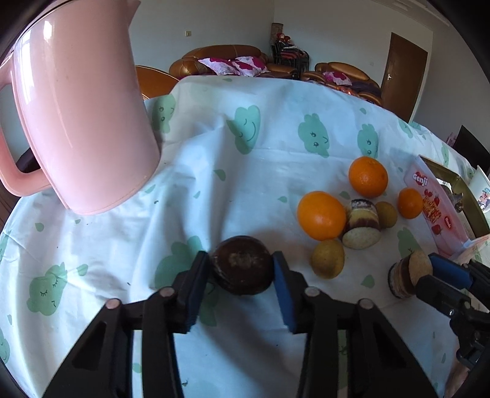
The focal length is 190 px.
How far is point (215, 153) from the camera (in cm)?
16.9
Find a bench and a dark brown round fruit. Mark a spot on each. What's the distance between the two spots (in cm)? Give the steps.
Bench: at (214, 153), depth ~ 16.8 cm
Dark brown round fruit: at (242, 269), depth ~ 10.1 cm
Gap across the image ~ 8.9 cm
Depth gap = 16.8 - 10.1 = 6.7 cm
Total distance = sqrt(gap across the image**2 + depth gap**2) = sqrt(8.9**2 + 6.7**2) = 11.1 cm
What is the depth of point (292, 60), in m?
2.765
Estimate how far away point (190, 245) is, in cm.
12.4
